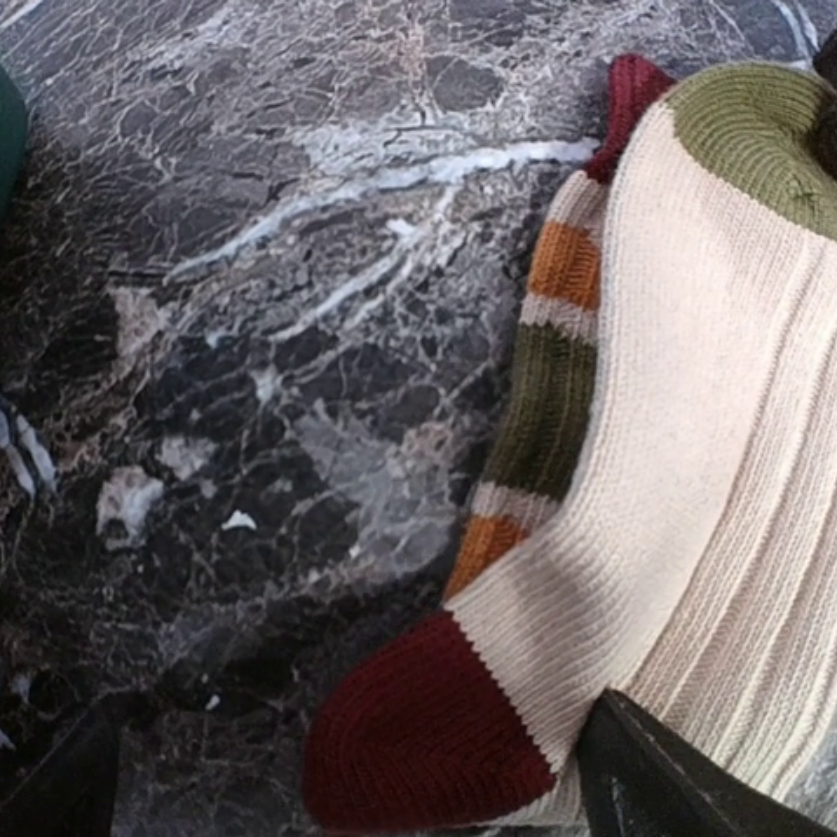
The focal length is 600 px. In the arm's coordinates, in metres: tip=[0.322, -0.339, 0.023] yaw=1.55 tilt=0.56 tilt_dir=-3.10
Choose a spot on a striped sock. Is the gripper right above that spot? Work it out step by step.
Striped sock: at (694, 576)
Where the gripper would land: (347, 737)
Offset right in the image: about 0.060 m
Offset up in the image: about 0.025 m
Image right, in the arm's axes = (cos(yaw), sin(yaw)) = (cos(1.55), sin(1.55)) = (0.021, 1.000)
Image up, in the arm's axes = (-sin(yaw), cos(yaw)) = (-1.000, 0.021)
Move = offset right * image right + offset up * image up = 0.060 * (0.021, 1.000) + 0.025 * (-1.000, 0.021) = (-0.024, 0.061) m
New position = tip + move = (0.322, -0.339) + (-0.024, 0.061) = (0.298, -0.278) m
Distance to move = sqrt((-0.024)^2 + 0.061^2) = 0.066 m
Lined up (within 0.02 m)? 0.066 >= 0.02, so no
